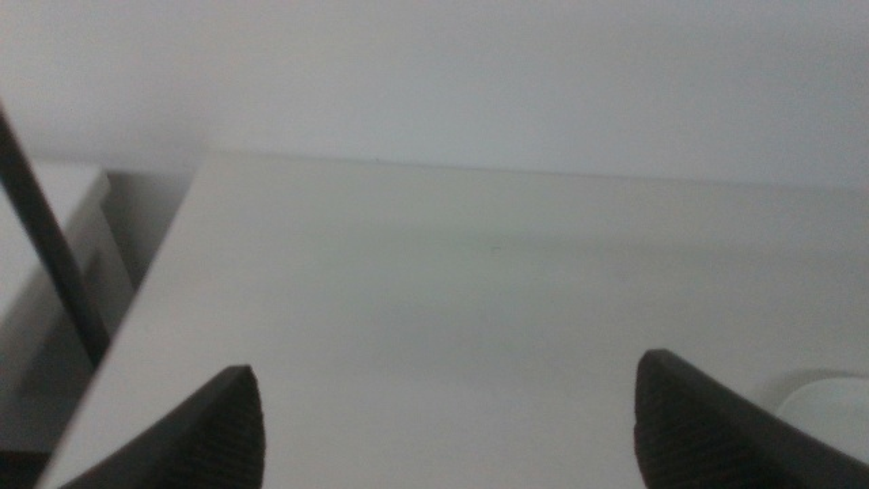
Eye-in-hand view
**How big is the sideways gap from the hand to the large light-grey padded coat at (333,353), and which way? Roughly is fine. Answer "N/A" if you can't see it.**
N/A

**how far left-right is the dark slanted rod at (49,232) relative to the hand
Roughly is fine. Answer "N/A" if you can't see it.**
Left: 249 millimeters

